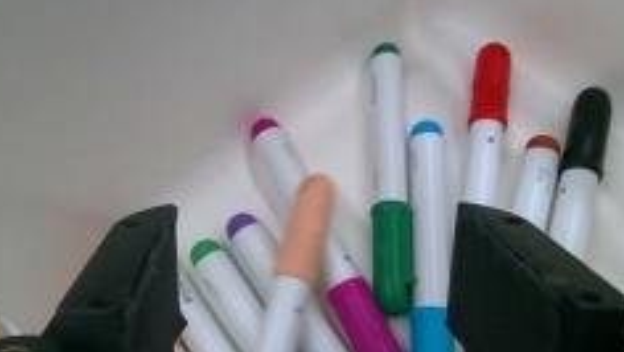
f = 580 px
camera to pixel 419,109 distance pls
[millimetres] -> around 282 mm
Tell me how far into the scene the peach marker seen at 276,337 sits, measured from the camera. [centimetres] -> around 21.7 cm
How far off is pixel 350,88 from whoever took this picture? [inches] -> around 11.3 in
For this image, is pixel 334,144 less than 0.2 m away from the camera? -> no
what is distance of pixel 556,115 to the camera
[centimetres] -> around 27.4 cm
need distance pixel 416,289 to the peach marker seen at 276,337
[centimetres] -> around 5.9 cm
